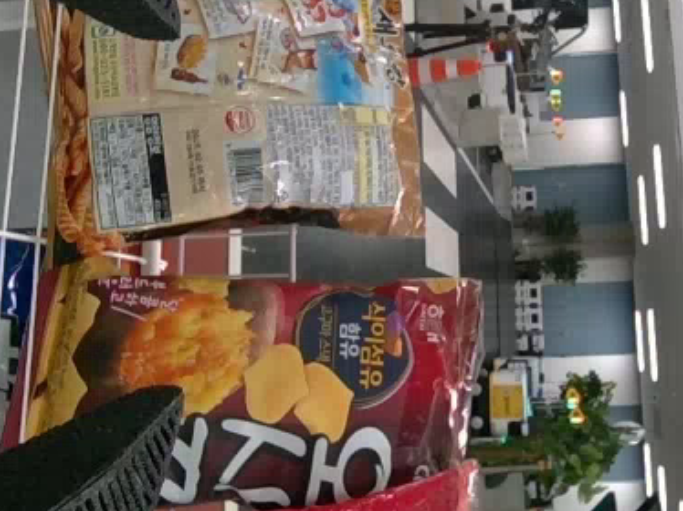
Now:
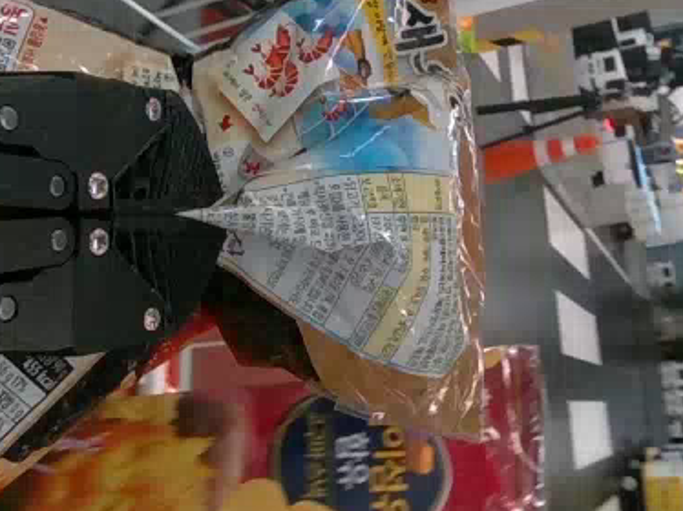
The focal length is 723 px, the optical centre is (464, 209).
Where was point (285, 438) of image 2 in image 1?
[305, 319]
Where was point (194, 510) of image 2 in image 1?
[241, 358]
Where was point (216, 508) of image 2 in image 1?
[256, 359]
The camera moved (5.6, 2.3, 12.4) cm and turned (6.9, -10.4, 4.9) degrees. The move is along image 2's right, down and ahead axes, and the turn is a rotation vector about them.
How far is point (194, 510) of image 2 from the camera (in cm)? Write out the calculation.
Match in image 1: (241, 358)
Lens distortion: small
Corrected for the turn = (241, 358) rotated by (-6.9, 10.4, -4.9) degrees = (391, 457)
Shift in x = 391 - 194 = 197 px
Pixels from centre = 391 - 464 = -73 px
Depth = (focal length × move right - pixels from centre × move ahead) / shift = (723 × 5.6 - (-73) × 12.4) / 197 = (4048.8 - (-905.2)) / 197 = 4954 / 197 = 25.1 cm
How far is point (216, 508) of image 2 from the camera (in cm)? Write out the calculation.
Match in image 1: (256, 359)
Lens distortion: small
Corrected for the turn = (256, 359) rotated by (-6.9, 10.4, -4.9) degrees = (405, 458)
Shift in x = 405 - 216 = 189 px
Pixels from centre = 405 - 464 = -59 px
Depth = (focal length × move right - pixels from centre × move ahead) / shift = (723 × 5.6 - (-59) × 12.4) / 189 = (4048.8 - (-731.6)) / 189 = 4780.4 / 189 = 25.3 cm
